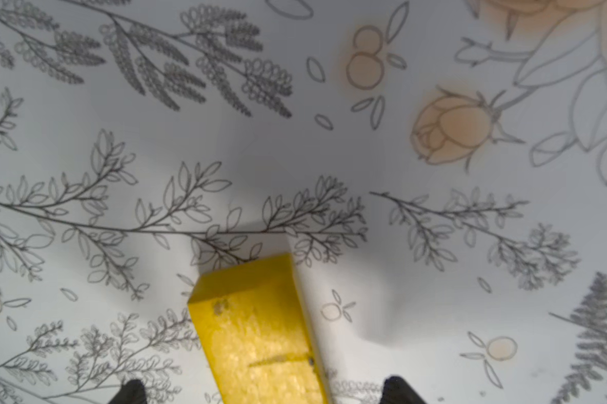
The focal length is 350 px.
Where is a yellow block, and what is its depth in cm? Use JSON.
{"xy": [257, 344], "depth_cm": 9.2}
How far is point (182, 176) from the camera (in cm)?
9.5
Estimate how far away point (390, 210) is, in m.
0.094
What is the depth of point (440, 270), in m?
0.098
